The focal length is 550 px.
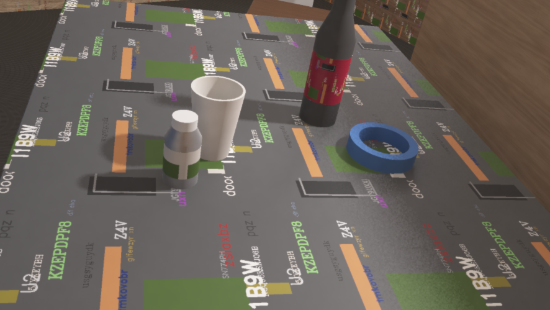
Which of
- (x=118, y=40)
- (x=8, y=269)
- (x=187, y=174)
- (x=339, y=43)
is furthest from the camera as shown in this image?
(x=118, y=40)

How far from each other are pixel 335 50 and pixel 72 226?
0.431 metres

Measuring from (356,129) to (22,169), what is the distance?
0.461 meters

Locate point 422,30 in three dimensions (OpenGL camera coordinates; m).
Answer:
(0.366, 0.308, -1.360)

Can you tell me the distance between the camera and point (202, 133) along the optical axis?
27.93 inches

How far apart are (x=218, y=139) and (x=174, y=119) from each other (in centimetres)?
9.4

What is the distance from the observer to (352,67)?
1089 millimetres

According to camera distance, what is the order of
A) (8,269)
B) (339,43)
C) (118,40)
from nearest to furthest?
(8,269)
(339,43)
(118,40)

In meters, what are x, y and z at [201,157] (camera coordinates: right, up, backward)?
(-0.099, -0.003, -0.734)

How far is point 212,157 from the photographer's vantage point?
0.731 metres

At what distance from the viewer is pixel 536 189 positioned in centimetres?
95.7

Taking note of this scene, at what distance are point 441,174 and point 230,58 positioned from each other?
44.9cm

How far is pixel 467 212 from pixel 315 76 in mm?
291

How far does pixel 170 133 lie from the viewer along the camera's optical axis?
64.2 cm

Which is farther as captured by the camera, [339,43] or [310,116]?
[310,116]

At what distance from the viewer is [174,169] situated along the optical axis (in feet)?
2.153

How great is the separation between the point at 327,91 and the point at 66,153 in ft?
1.246

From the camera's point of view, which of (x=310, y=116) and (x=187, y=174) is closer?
(x=187, y=174)

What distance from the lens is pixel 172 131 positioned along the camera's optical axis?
2.101 ft

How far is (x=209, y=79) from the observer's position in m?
0.727

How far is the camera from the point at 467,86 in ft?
3.825

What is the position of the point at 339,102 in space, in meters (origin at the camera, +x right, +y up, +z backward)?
(0.100, 0.081, -0.854)
